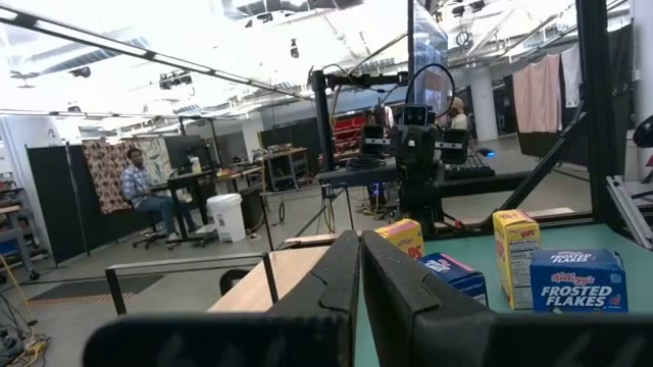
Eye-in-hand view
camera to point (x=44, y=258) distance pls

Roughly 447.0 centimetres.

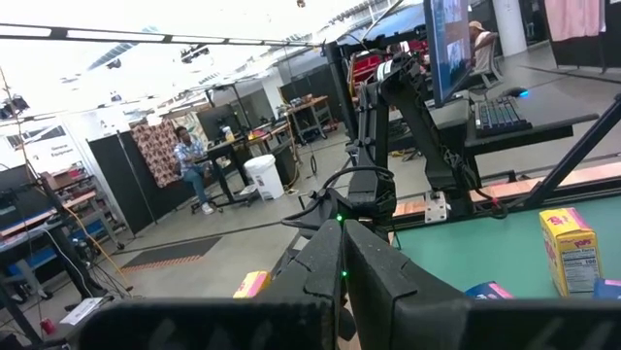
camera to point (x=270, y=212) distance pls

Roughly 391.4 centimetres.

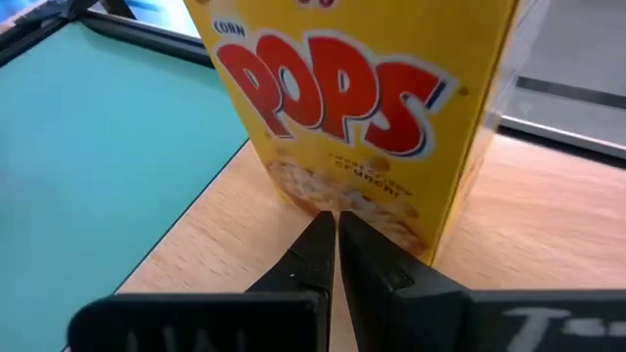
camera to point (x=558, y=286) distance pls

Roughly 11.0 centimetres.

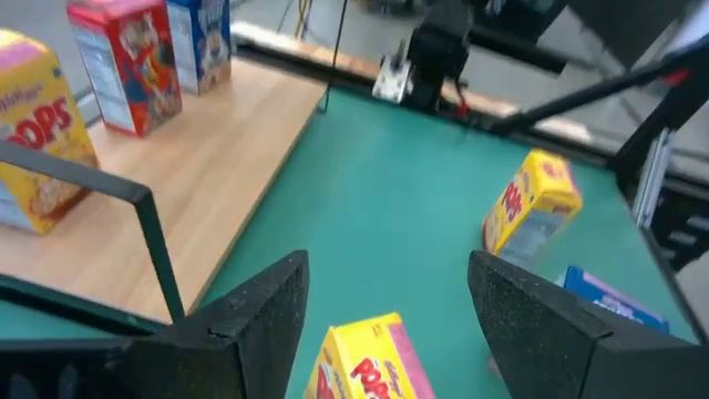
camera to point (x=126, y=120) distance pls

Roughly 35.7 centimetres.

